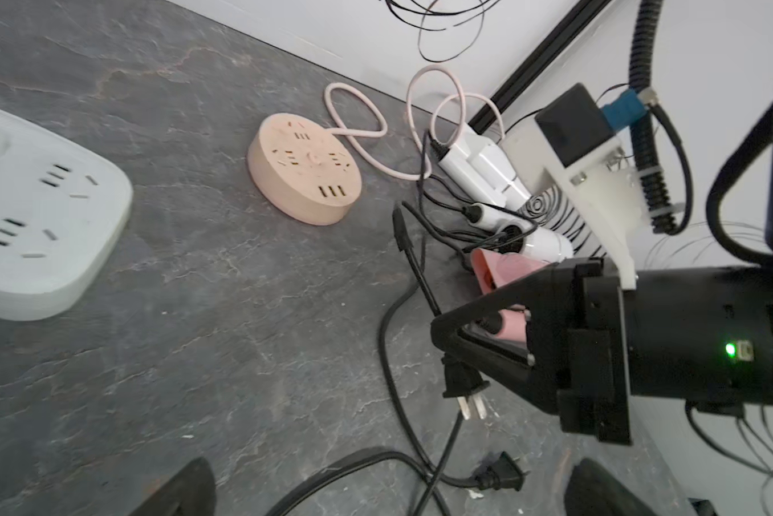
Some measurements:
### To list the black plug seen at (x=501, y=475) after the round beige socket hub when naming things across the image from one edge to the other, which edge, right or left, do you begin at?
left

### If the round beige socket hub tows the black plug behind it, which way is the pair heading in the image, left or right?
left

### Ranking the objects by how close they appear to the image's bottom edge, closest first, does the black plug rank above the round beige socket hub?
yes

